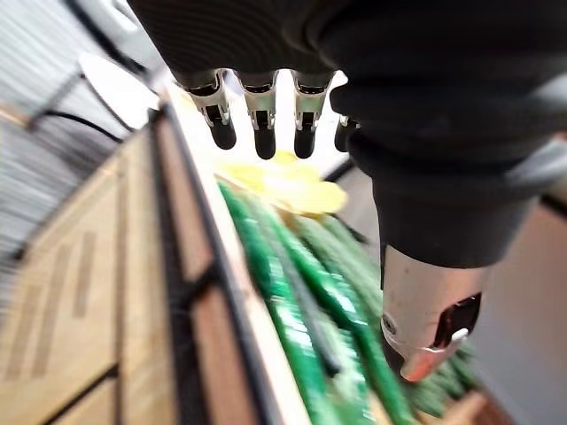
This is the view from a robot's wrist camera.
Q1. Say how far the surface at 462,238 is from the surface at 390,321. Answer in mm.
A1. around 56 millimetres

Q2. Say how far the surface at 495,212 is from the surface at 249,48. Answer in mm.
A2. around 75 millimetres

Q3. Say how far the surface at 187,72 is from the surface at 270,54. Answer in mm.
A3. around 30 millimetres

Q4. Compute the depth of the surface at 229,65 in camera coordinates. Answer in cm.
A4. around 7.9 centimetres

